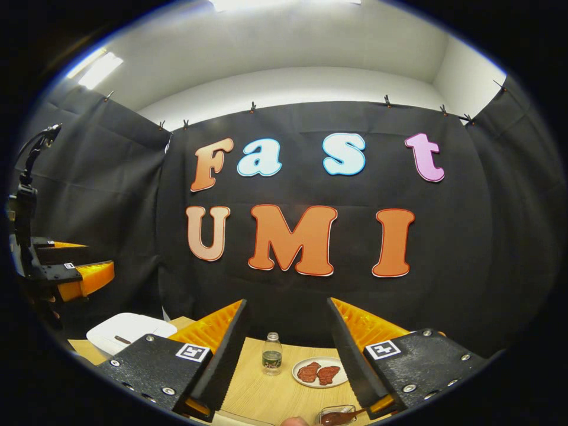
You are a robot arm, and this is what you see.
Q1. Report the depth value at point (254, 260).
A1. 79.8 cm

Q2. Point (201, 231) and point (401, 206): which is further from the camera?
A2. Point (201, 231)

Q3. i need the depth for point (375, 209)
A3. 69.2 cm

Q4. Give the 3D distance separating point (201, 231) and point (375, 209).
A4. 83.1 cm

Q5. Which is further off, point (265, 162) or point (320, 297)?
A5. Point (265, 162)

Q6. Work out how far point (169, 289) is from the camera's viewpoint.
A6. 96.9 cm

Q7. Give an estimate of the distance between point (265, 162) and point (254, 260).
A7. 51.0 cm

